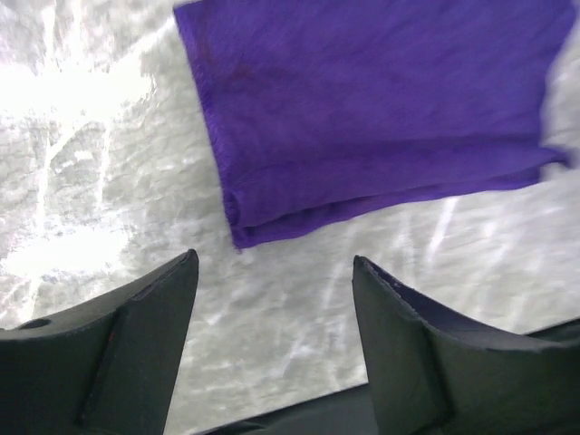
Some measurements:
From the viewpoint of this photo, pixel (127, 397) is 8.5 centimetres away.
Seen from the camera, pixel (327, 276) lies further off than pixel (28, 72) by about 8.6 centimetres.
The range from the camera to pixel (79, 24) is 19.2 centimetres.
